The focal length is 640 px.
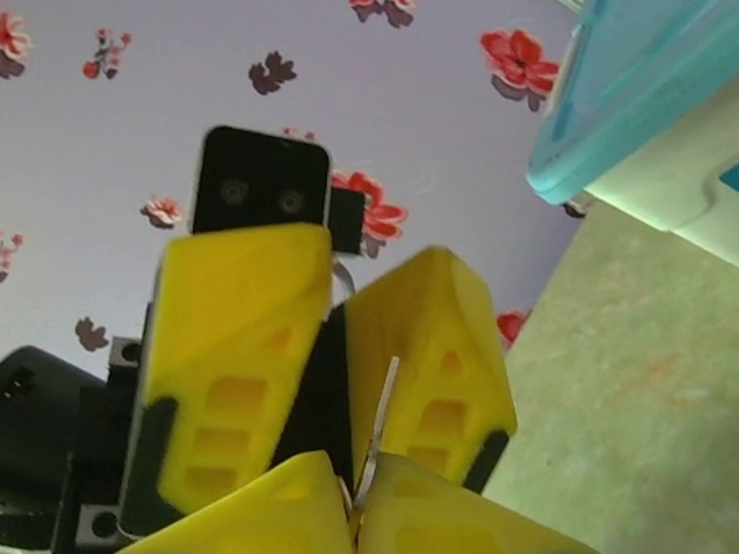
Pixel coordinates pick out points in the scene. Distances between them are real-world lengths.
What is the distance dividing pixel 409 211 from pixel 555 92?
0.393 metres

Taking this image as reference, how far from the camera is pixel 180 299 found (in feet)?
0.359

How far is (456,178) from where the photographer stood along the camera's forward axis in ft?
2.583

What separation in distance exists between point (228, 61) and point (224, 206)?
61.2 cm

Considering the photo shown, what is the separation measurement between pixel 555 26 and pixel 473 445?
0.796 metres

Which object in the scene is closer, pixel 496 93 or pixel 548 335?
pixel 548 335

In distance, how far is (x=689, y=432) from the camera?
0.409 meters

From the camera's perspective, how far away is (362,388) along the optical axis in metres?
0.149

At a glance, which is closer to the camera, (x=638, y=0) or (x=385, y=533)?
(x=385, y=533)

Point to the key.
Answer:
(381,412)

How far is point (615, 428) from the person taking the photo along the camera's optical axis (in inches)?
18.79

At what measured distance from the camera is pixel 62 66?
71.3 centimetres

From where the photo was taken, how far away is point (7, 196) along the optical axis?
70.4 centimetres

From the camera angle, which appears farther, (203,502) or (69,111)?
(69,111)

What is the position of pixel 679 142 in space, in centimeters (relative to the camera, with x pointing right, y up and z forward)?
(14.1, 6.1, 29.1)

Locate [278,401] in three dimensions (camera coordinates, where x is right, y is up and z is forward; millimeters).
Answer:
(-16, -22, 112)

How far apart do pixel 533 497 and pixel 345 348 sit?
0.412 m

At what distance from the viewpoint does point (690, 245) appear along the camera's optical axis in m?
0.515
